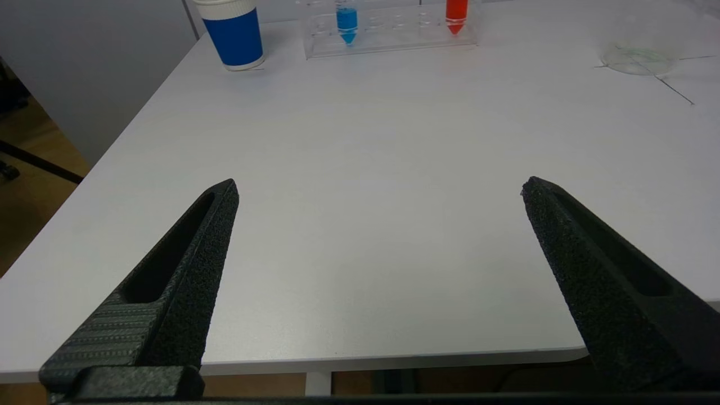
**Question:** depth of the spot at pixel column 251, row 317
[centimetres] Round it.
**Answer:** 23 centimetres

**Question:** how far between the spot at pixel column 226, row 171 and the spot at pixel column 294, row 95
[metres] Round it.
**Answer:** 0.15 metres

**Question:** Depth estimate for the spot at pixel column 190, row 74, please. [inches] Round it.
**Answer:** 20 inches

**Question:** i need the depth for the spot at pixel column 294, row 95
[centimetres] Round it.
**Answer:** 44 centimetres

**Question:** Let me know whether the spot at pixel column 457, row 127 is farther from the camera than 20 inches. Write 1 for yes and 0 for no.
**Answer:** 0

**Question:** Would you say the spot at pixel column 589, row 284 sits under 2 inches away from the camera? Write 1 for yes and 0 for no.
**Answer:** 0

